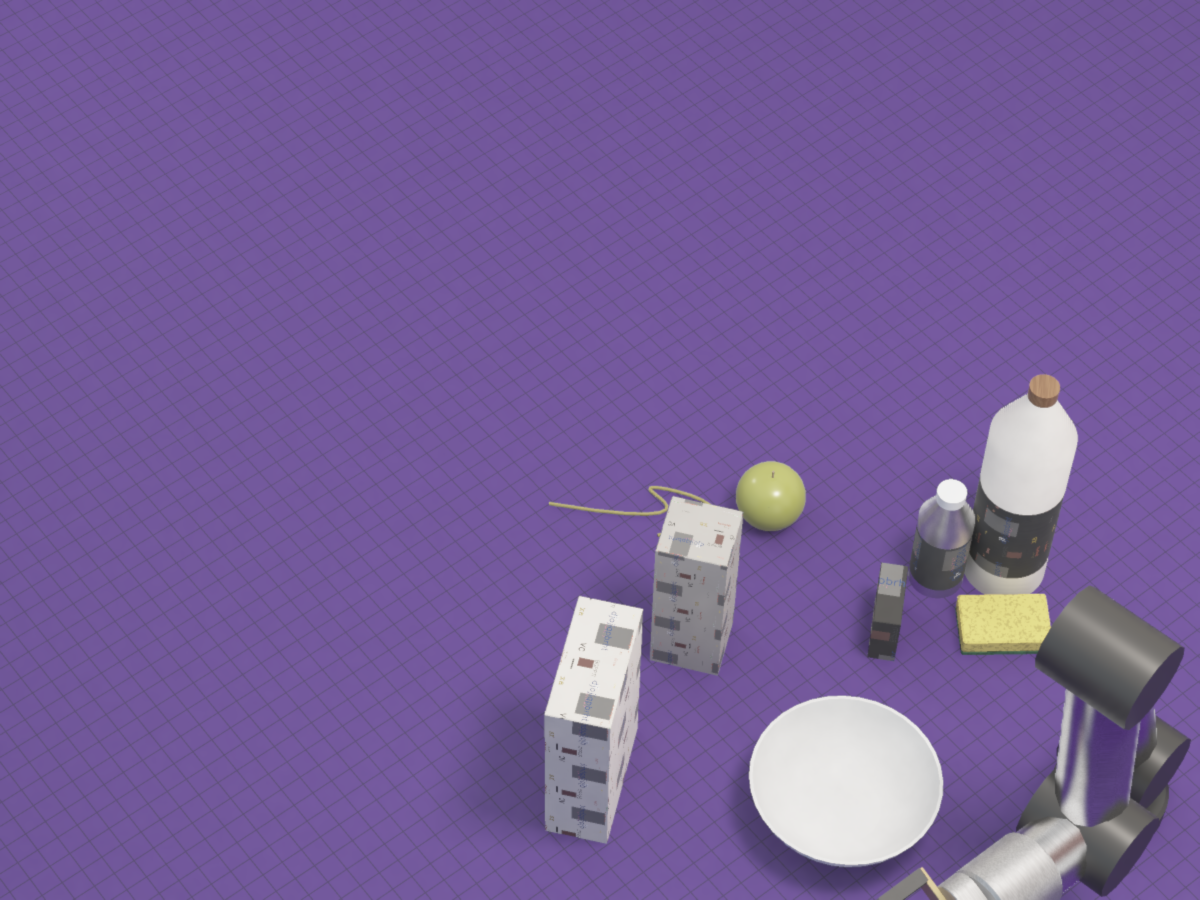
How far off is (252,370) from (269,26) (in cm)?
54.9

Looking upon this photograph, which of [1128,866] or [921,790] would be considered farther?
[921,790]

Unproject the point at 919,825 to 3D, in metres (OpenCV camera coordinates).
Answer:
(0.316, 0.371, 2.700)

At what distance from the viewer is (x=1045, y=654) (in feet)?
7.842

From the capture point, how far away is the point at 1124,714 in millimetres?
2360

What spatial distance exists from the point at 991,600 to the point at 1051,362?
14.10 inches

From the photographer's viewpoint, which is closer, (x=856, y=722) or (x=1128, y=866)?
(x=1128, y=866)

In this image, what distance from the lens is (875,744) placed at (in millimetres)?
2772

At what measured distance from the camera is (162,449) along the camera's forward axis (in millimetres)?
3014

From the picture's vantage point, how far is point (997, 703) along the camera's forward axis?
9.286ft

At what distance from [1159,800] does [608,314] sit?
852 mm

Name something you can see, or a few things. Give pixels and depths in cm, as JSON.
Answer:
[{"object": "box", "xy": [592, 719], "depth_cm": 255.4}, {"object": "bottle", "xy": [942, 542], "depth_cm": 282.7}]

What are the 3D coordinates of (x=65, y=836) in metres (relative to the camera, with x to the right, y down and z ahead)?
(-0.532, 0.385, 2.723)

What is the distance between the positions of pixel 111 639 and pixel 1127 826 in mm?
1075

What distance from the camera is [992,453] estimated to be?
274.9 centimetres

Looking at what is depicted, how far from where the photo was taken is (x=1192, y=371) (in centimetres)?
309.9

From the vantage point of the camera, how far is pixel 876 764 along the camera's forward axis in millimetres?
2771

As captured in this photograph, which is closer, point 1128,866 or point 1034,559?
point 1128,866
